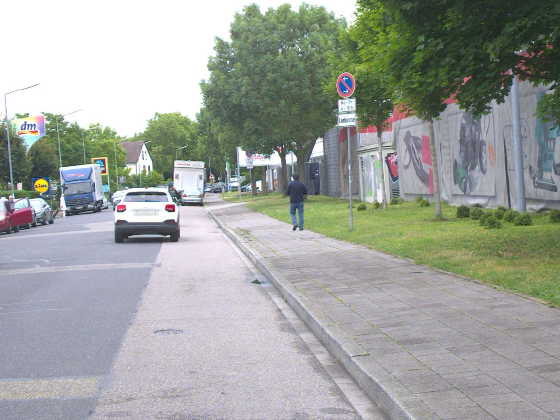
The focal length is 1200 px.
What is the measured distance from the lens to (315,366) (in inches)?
403

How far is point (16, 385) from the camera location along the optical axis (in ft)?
30.2

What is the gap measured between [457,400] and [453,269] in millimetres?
9105

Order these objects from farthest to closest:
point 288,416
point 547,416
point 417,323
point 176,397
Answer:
point 417,323, point 176,397, point 288,416, point 547,416

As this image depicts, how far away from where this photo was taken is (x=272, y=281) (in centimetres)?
1850

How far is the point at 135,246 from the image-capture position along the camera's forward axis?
30.5 metres

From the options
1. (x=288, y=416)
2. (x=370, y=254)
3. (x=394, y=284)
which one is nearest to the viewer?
(x=288, y=416)

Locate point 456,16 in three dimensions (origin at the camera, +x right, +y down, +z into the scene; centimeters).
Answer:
(263, -287, 1789)

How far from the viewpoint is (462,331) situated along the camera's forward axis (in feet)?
34.7

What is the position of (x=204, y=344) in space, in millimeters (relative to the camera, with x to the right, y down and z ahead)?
(-723, 1291, 11584)

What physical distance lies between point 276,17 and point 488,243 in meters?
42.6

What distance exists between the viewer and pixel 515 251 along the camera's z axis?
18.2 m

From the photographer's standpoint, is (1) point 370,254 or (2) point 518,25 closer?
(2) point 518,25

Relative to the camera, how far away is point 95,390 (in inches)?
349

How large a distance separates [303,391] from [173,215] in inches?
942

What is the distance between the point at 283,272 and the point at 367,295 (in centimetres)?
472

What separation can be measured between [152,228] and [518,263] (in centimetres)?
1785

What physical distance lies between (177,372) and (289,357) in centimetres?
122

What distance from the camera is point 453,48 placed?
57.9 ft

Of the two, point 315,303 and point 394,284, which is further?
point 394,284

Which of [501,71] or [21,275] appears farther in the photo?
[21,275]

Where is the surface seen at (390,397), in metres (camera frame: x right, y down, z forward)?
(0.74, 1.25, 8.05)

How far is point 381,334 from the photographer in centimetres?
1085
